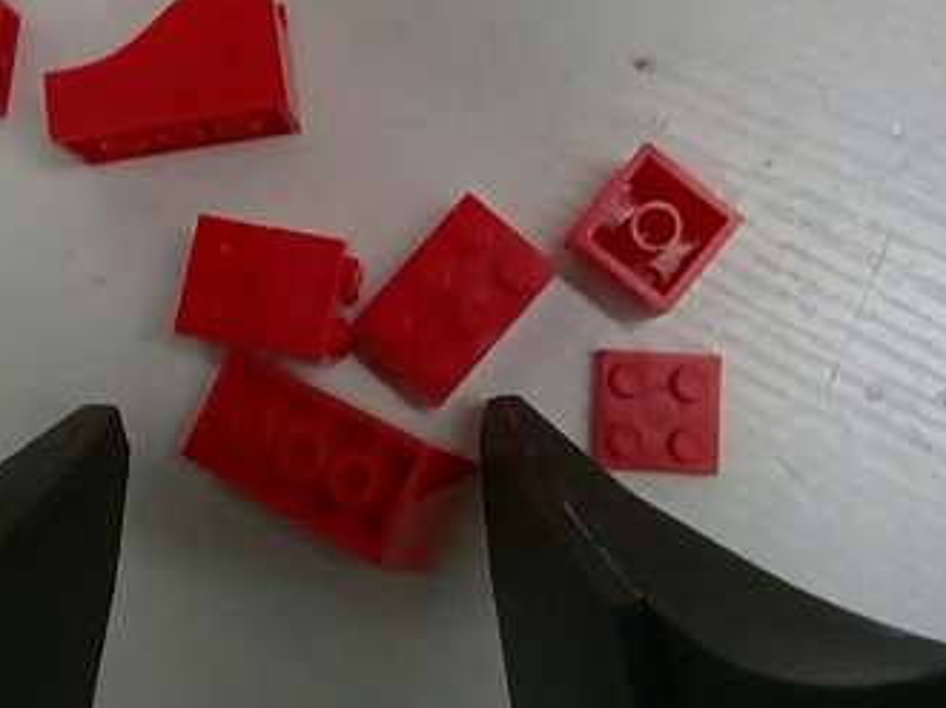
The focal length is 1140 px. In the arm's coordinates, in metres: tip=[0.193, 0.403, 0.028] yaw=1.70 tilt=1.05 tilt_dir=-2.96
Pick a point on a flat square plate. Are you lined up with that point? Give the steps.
Flat square plate: pixel (660, 408)
Going straight down, the gripper lands at: (301, 426)
Error right in the picture ~ 0.048 m
Error up in the picture ~ 0.002 m
Picture right, in the arm's axes = (cos(yaw), sin(yaw)) = (cos(1.70), sin(1.70)) = (-0.129, 0.992)
Picture up, in the arm's axes = (-sin(yaw), cos(yaw)) = (-0.992, -0.129)
Move = error right * picture right + error up * picture up = 0.048 * (-0.129, 0.992) + 0.002 * (-0.992, -0.129) = (-0.008, 0.047) m
Target = tip + move = (0.193, 0.403) + (-0.008, 0.047) = (0.185, 0.450) m
Length of the move = sqrt((-0.008)**2 + 0.047**2) = 0.048 m
Lined up (within 0.02 m)? 0.048 >= 0.02, so no
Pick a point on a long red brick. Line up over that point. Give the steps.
Long red brick: pixel (322, 460)
Going straight down, the gripper lands at: (301, 426)
Error right in the picture ~ 0.003 m
Error up in the picture ~ -0.004 m
Picture right, in the arm's axes = (cos(yaw), sin(yaw)) = (cos(1.70), sin(1.70)) = (-0.129, 0.992)
Picture up, in the arm's axes = (-sin(yaw), cos(yaw)) = (-0.992, -0.129)
Move = error right * picture right + error up * picture up = 0.003 * (-0.129, 0.992) + (-0.004) * (-0.992, -0.129) = (0.004, 0.003) m
Target = tip + move = (0.193, 0.403) + (0.004, 0.003) = (0.197, 0.406) m
Length of the move = sqrt(0.004**2 + 0.003**2) = 0.005 m
Lined up before the move (within 0.02 m)? 0.005 < 0.02, so yes
